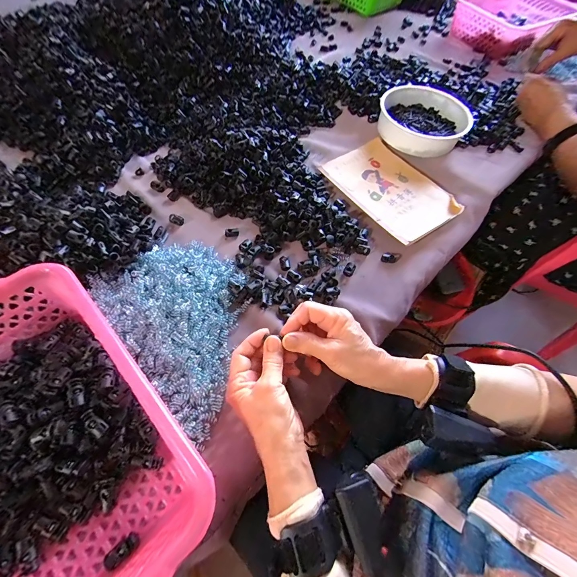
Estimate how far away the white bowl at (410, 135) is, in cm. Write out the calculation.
Edges: (377, 122), (474, 122)
Physical span ≈ 18.1 cm
Span in the image = 474 - 377 = 97 px
Focal length ≈ 290 px
Depth = focal length × physical span / span in the image = 290 × 18.1 / 97 = 54.1 cm
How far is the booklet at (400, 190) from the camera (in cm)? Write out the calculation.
Edges: (319, 167), (463, 210)
Physical span ≈ 25.4 cm
Span in the image = √((463 - 319)² + (210 - 167)²) = 150 px
Depth = focal length × physical span / span in the image = 290 × 25.4 / 150 = 49.1 cm
